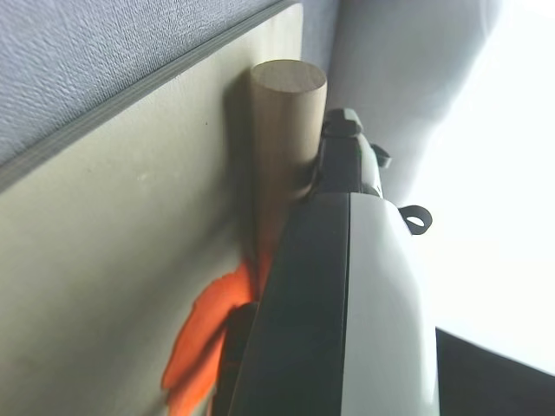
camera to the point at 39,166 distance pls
5.0 centimeters
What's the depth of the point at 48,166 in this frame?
5.2 centimeters
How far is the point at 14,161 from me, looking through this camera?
4.9 centimeters
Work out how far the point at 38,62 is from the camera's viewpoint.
4.8 centimeters
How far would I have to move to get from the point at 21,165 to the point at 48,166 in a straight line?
0.4 centimeters
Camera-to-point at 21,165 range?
4.9 centimeters
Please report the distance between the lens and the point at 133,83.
6.8 centimeters
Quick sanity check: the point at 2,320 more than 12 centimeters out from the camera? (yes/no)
no
